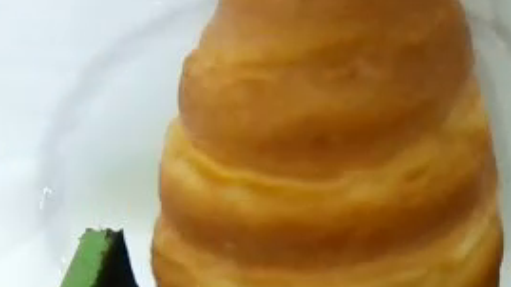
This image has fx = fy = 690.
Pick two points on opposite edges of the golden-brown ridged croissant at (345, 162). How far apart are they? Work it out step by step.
Actual size ≈ 5.6 cm
Edge pixels: (166, 146), (496, 176)
Size in pixels = √((496 − 166)² + (176 − 146)²) = 331 px
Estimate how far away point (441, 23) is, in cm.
10.7
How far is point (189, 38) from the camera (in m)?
0.137
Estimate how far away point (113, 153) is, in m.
0.153
